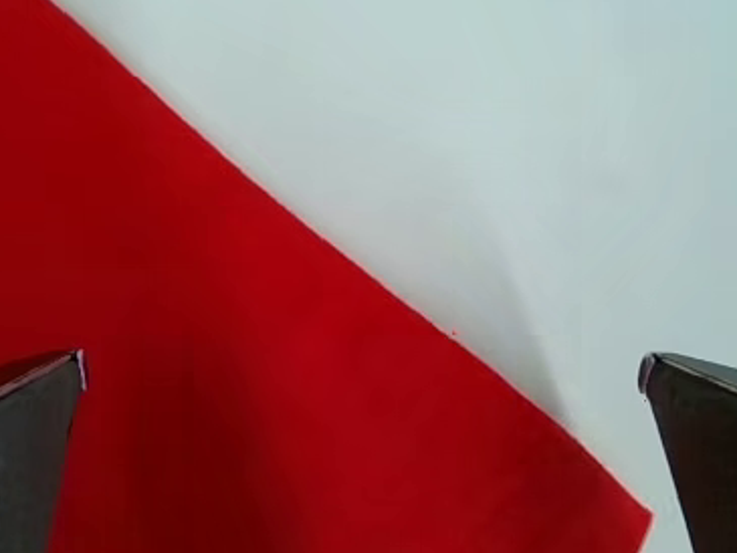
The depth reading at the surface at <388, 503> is 4.2in.
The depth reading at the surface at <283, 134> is 5.0in.
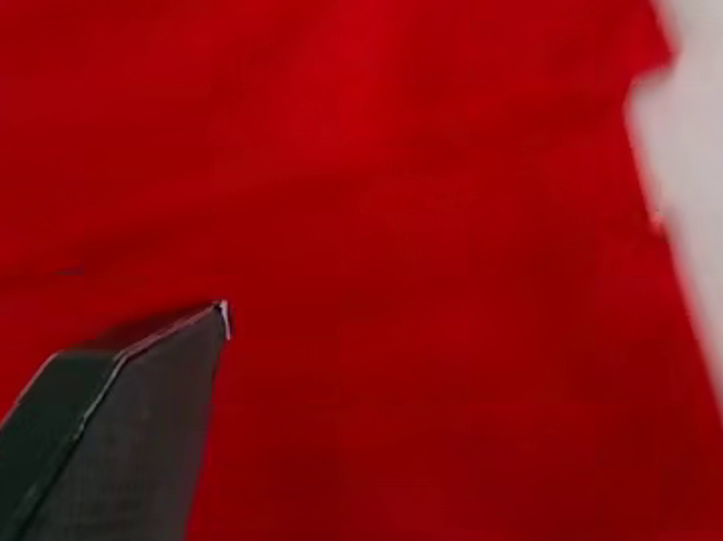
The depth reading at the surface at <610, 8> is 6.3in.
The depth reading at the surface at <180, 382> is 3.5in.
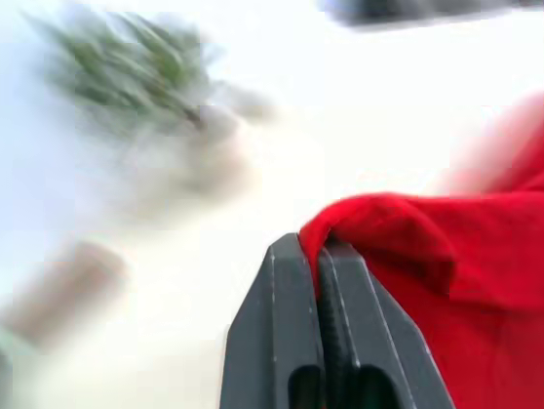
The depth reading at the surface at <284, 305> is 2.6in.
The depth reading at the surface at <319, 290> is 2.9in.
